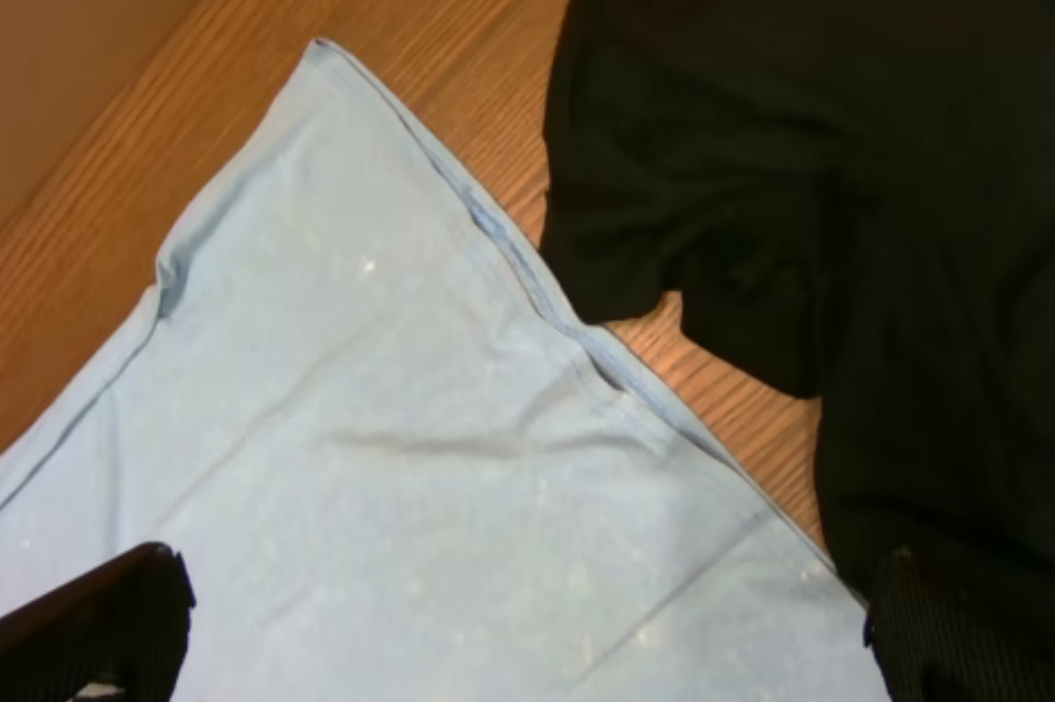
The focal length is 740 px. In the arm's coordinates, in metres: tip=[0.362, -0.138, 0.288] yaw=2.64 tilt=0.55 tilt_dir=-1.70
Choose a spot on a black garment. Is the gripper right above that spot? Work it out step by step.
Black garment: at (904, 111)
Going straight down, the gripper lands at: (655, 426)
Offset right in the picture ≈ 0.122 m
Offset up in the picture ≈ 0.155 m
Picture right, in the arm's axes = (cos(yaw), sin(yaw)) = (cos(2.64), sin(2.64)) = (-0.877, 0.481)
Picture up, in the arm's axes = (-sin(yaw), cos(yaw)) = (-0.481, -0.877)
Move = offset right × picture right + offset up × picture up = 0.122 × (-0.877, 0.481) + 0.155 × (-0.481, -0.877) = (-0.182, -0.077) m
Goal = tip + move = (0.362, -0.138) + (-0.182, -0.077) = (0.180, -0.215) m
Length of the move = √((-0.182)² + (-0.077)²) = 0.198 m
Lined up (within 0.02 m)? 0.198 ≥ 0.02, so no
